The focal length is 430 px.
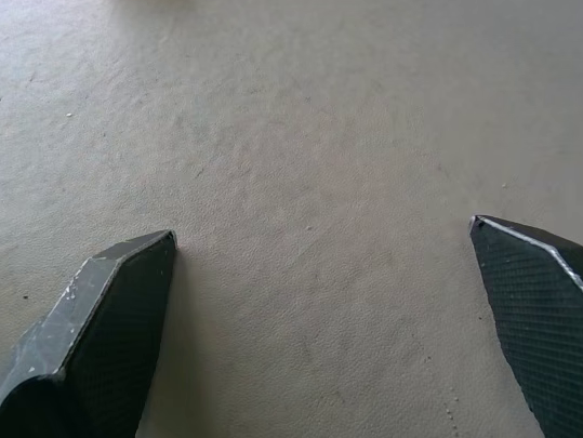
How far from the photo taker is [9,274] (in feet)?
0.314

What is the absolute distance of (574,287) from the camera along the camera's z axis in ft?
0.218

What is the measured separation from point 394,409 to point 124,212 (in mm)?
77

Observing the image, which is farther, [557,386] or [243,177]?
[243,177]

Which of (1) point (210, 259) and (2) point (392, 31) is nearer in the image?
(1) point (210, 259)

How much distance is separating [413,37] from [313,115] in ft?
0.183

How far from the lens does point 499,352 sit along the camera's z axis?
0.091 metres

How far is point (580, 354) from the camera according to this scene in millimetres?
65

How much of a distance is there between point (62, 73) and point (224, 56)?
5.2 centimetres

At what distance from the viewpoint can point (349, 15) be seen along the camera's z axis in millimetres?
159

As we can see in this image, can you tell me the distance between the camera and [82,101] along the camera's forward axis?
12.7cm

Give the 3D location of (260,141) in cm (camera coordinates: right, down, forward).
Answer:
(-0.9, -2.2, 12.2)

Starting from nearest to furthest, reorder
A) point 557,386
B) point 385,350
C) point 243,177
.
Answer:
point 557,386, point 385,350, point 243,177

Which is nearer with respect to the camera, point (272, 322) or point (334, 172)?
point (272, 322)

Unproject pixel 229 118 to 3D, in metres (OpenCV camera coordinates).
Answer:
(-0.018, -0.030, 0.127)

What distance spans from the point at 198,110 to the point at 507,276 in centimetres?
9.4

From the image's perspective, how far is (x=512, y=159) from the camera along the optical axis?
12.1cm

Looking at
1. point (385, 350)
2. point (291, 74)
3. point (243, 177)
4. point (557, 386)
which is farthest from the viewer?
point (291, 74)

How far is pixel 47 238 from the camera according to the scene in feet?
0.332

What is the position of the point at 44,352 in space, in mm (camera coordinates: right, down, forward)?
(-34, 18, 58)

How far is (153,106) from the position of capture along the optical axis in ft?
0.418

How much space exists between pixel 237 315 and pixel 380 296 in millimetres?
32
